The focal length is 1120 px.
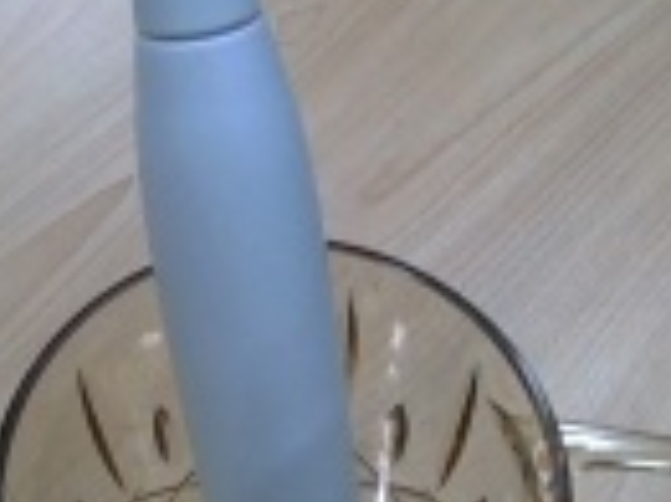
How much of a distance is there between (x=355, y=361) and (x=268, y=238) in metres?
0.055

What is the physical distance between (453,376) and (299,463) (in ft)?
0.103

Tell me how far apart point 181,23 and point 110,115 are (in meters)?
0.189

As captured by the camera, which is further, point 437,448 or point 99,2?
point 99,2

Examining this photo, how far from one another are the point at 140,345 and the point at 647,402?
140 millimetres

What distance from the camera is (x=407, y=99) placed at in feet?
1.045

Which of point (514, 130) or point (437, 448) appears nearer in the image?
point (437, 448)

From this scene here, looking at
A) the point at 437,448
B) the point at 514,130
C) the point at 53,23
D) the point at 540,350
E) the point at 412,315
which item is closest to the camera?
the point at 412,315

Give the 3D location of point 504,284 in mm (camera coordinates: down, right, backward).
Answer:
(9, 41, -284)

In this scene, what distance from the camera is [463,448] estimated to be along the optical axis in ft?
0.614

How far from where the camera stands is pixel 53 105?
31.5cm

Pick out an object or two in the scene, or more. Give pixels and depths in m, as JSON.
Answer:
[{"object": "white electric toothbrush", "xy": [233, 222], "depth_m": 0.138}]

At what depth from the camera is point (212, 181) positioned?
0.445 feet

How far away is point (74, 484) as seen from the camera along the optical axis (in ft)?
0.573

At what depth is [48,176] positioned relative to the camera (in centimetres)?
30.0

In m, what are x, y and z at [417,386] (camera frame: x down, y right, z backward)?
(0.023, 0.013, -0.186)

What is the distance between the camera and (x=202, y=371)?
5.88 inches

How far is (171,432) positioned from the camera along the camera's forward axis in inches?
7.96
